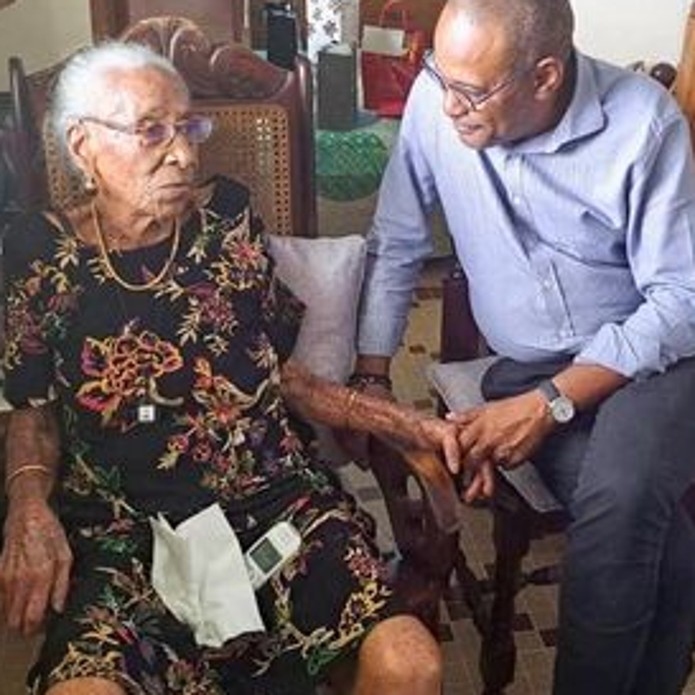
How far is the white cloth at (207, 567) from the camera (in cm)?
144.6
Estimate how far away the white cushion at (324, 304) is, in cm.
172.4
